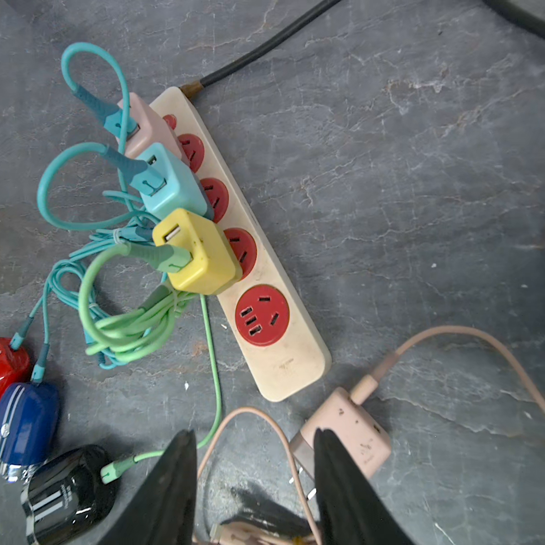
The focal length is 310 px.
Q: If someone behind the camera can't find the scuffed cream power strip, should I say check to the left or right of the yellow charger located at (x=201, y=256)?
A: right
Q: If you numbered the yellow charger located at (x=201, y=256) and the scuffed cream power strip from left to right, which would get number 1: the yellow charger located at (x=201, y=256) or the scuffed cream power strip?
A: the yellow charger
Q: If the gripper shifted slightly left, as seen from its camera, would its distance to the loose pink charger located at (x=351, y=423) become larger or smaller?
A: larger
Q: If an object sitting exactly at the photo's centre swapped places with the blue shaver located at (x=24, y=423), which way would that object move, left or right?
A: left
Q: Suppose a robot drags the black shaver located at (x=68, y=490) a little to the left. Relative to the image, is that toward the centre or away from the centre?
A: away from the centre
Q: Assuming x increases rightward, does the blue shaver located at (x=24, y=423) have a smaller x-coordinate than the image's centre pixel?
A: yes
